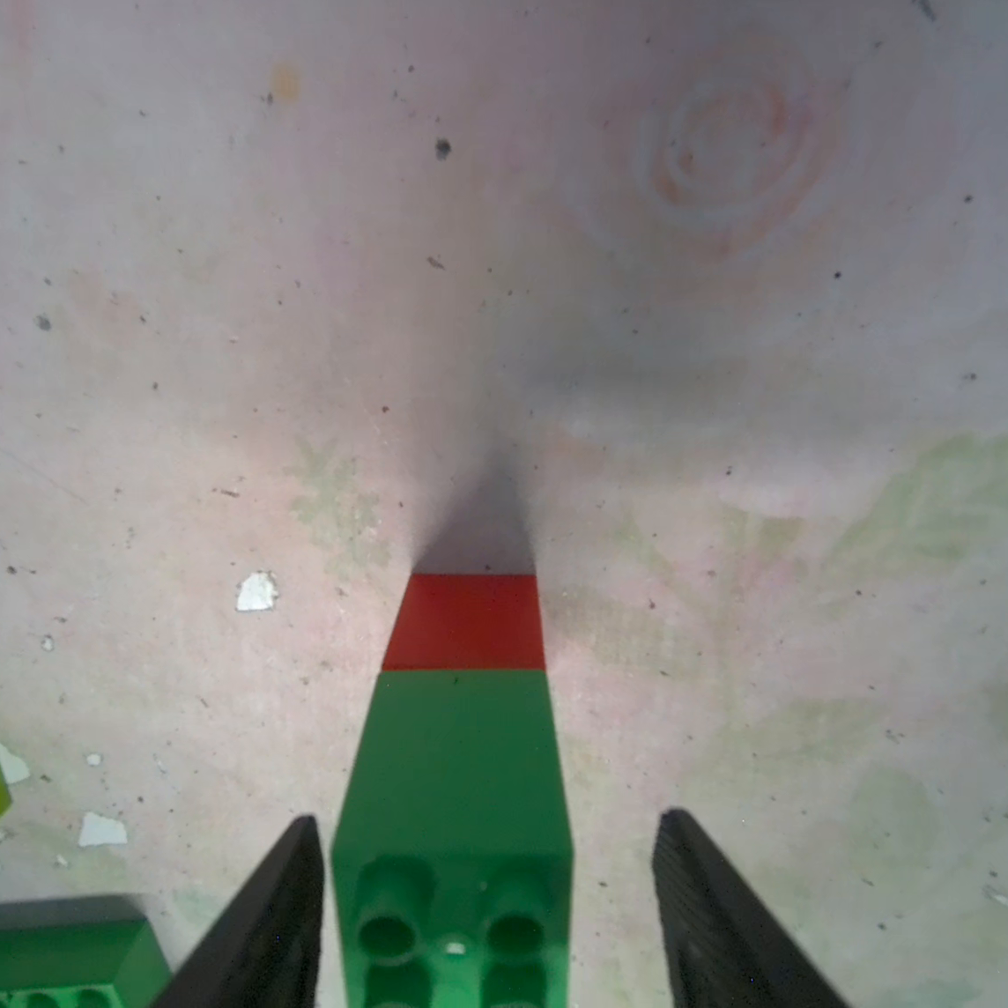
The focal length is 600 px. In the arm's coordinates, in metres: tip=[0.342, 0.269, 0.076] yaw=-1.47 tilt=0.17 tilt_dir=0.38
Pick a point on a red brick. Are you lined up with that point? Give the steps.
Red brick: at (467, 622)
Where the gripper would land: (482, 835)
Offset right in the picture ≈ -0.004 m
Offset up in the picture ≈ 0.016 m
Picture right, in the arm's axes = (cos(yaw), sin(yaw)) = (cos(-1.47), sin(-1.47)) = (0.101, -0.995)
Picture up, in the arm's axes = (-sin(yaw), cos(yaw)) = (0.995, 0.101)
Move = offset right × picture right + offset up × picture up = -0.004 × (0.101, -0.995) + 0.016 × (0.995, 0.101) = (0.016, 0.006) m
Goal = tip + move = (0.342, 0.269) + (0.016, 0.006) = (0.358, 0.275) m
Distance to move = √(0.016² + 0.006²) = 0.017 m
Lined up (within 0.02 m)? 0.017 < 0.02, so yes
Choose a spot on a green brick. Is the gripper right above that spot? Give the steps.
Green brick: at (452, 774)
Where the gripper would land: (482, 835)
Offset right in the picture ≈ -0.004 m
Offset up in the picture ≈ 0.016 m
Picture right, in the arm's axes = (cos(yaw), sin(yaw)) = (cos(-1.47), sin(-1.47)) = (0.101, -0.995)
Picture up, in the arm's axes = (-sin(yaw), cos(yaw)) = (0.995, 0.101)
Move = offset right × picture right + offset up × picture up = -0.004 × (0.101, -0.995) + 0.016 × (0.995, 0.101) = (0.016, 0.006) m
Goal = tip + move = (0.342, 0.269) + (0.016, 0.006) = (0.358, 0.275) m
Distance to move = √(0.016² + 0.006²) = 0.017 m
Lined up (within 0.02 m)? 0.017 < 0.02, so yes
